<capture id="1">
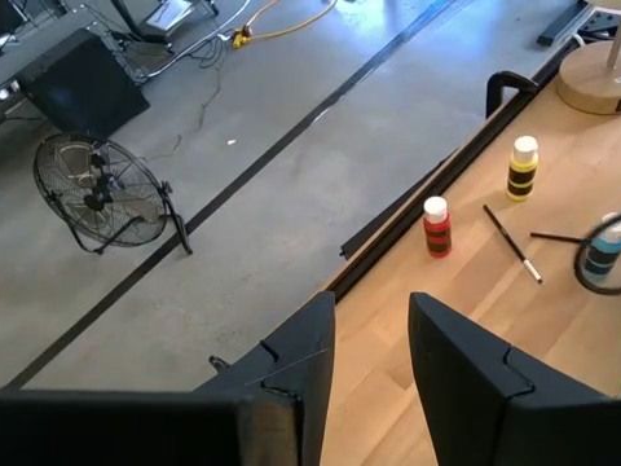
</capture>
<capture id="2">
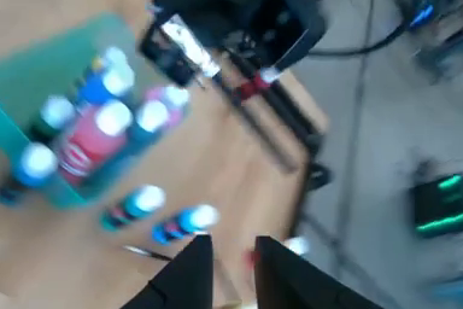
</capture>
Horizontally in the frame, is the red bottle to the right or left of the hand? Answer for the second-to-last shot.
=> right
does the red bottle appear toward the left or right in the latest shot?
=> left
